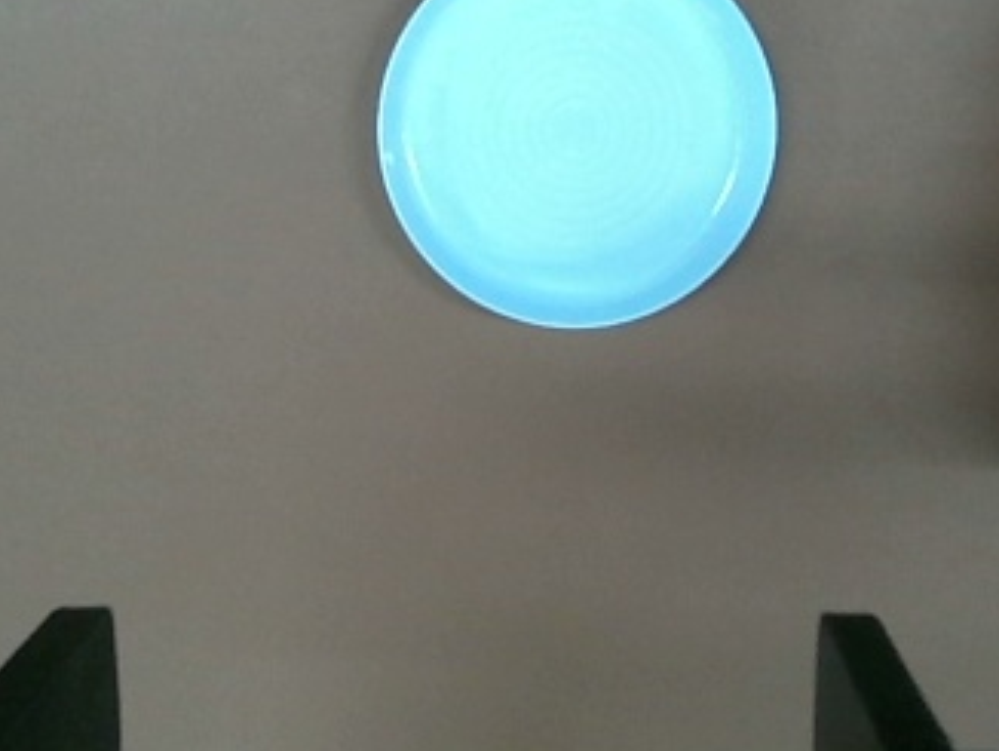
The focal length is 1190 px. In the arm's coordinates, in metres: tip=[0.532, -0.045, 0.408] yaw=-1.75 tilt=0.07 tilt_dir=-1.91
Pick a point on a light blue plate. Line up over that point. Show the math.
Light blue plate: at (580, 93)
Spot straight below the gripper: (462, 281)
Error right in the image ≈ 0.057 m
Error up in the image ≈ 0.087 m
Image right, in the arm's axes = (cos(yaw), sin(yaw)) = (cos(-1.75), sin(-1.75)) = (-0.178, -0.984)
Image up, in the arm's axes = (-sin(yaw), cos(yaw)) = (0.984, -0.178)
Move = error right × image right + error up × image up = 0.057 × (-0.178, -0.984) + 0.087 × (0.984, -0.178) = (0.075, -0.072) m
Goal = tip + move = (0.532, -0.045) + (0.075, -0.072) = (0.607, -0.117) m
Length of the move = √(0.075² + (-0.072)²) = 0.104 m
Already lined up (within 0.02 m)? 0.104 ≥ 0.02, so no
